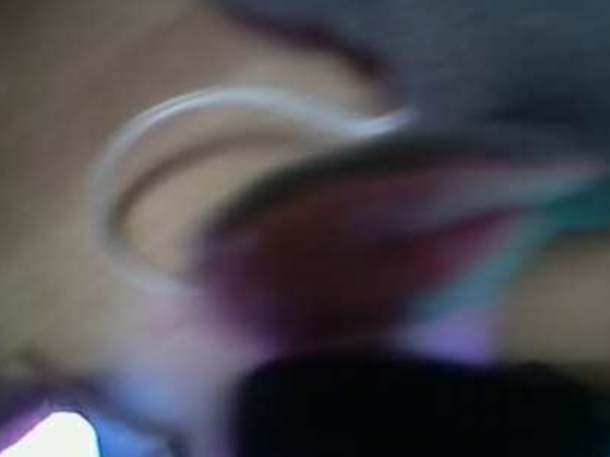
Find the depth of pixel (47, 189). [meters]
0.062
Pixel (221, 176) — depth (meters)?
0.063
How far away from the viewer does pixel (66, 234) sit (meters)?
0.064
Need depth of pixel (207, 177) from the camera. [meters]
0.064
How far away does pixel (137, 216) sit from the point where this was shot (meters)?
0.064
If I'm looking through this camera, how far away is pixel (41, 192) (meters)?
0.062
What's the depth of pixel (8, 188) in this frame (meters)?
0.061
